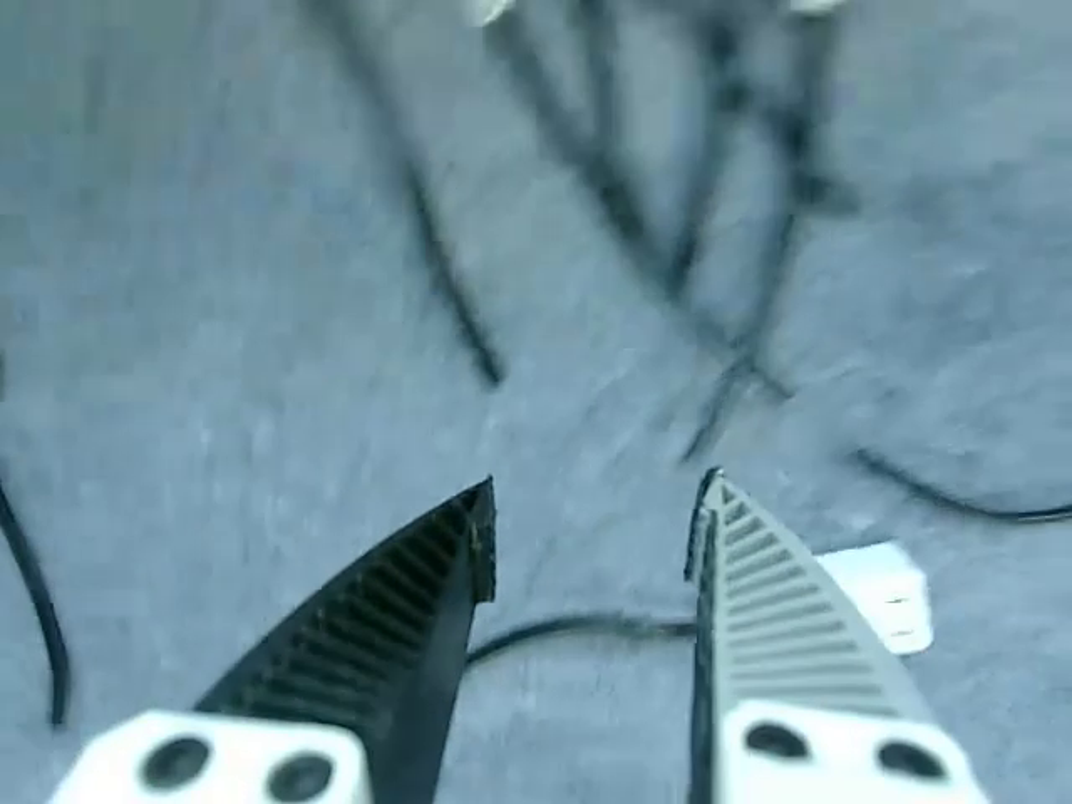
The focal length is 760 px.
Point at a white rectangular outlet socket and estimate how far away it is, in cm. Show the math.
Pixel: (880, 578)
Endpoints: (856, 548), (930, 642)
Size in pixels = sqrt((930 - 856)^2 + (642 - 548)^2) = 120 px
Real size: about 3.4 cm
Distance from the camera = focal length * real size / size in pixels = 760 * 3.4 / 120 = 21.5 cm
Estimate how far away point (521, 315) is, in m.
0.218
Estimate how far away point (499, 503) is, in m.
0.237
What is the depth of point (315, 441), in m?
0.232
